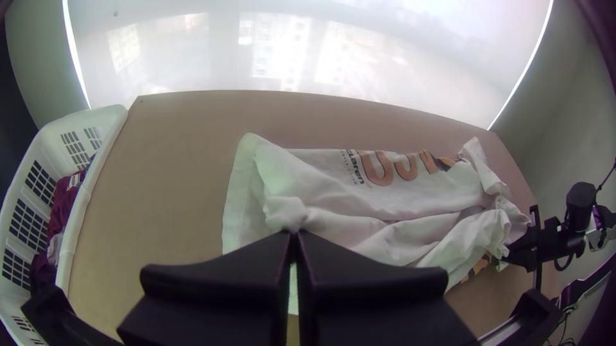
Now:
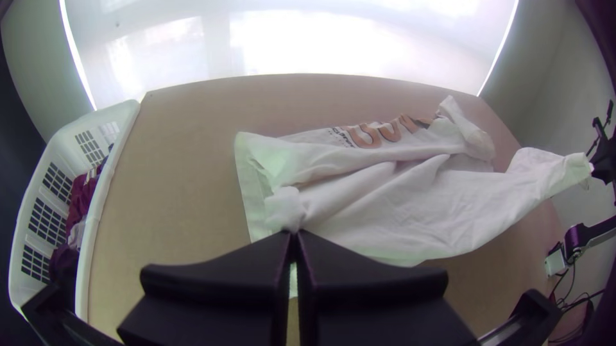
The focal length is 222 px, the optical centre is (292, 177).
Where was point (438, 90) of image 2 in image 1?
[451, 123]
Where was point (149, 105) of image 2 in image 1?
[139, 111]
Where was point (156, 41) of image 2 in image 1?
[157, 36]
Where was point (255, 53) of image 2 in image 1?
[263, 62]
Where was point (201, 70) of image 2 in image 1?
[202, 73]
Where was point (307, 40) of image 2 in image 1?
[322, 54]
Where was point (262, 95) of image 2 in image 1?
[267, 117]
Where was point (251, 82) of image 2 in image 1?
[256, 98]
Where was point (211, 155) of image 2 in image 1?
[201, 192]
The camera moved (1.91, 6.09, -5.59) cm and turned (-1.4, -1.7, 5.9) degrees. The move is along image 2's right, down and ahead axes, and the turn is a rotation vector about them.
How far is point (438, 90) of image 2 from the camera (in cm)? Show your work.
Same point in image 1: (451, 123)
Lens distortion: too large to triangulate
Depth by eye: about 58.1 cm
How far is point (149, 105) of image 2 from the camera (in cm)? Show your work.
Same point in image 1: (139, 111)
Lens distortion: too large to triangulate
Depth by eye: about 42.7 cm
